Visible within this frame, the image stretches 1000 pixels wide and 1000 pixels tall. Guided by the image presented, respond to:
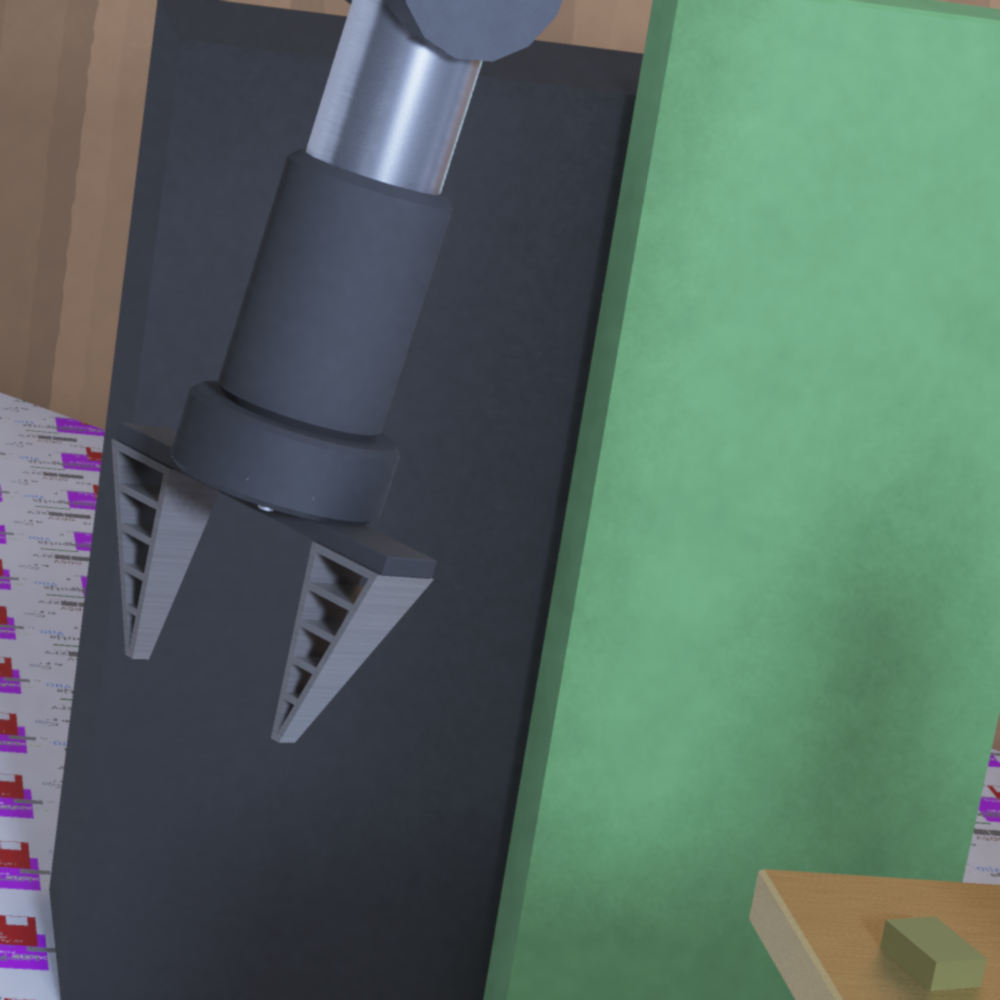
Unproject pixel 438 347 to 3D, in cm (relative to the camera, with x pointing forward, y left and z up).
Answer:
(277.3, 5.5, 13.6)

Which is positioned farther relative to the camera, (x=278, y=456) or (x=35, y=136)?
(x=35, y=136)

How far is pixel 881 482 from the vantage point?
2.754 meters

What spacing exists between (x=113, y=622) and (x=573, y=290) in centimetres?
51.1

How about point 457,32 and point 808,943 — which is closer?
point 457,32

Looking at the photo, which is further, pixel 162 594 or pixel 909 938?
pixel 909 938

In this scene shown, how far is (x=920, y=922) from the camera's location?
4.569 ft

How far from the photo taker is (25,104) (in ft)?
15.279

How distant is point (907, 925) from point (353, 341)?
569 millimetres

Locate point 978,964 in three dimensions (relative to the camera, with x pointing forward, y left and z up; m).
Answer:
(1.366, -0.211, -0.205)

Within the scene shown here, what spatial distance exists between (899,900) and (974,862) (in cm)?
219.0

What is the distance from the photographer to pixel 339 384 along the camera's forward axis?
924mm

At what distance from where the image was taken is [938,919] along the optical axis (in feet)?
4.590

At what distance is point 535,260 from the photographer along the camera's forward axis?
2.763 meters

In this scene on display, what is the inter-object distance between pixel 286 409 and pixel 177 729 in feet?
6.398

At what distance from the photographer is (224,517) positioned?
278.7cm

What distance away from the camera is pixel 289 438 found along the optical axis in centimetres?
91.7
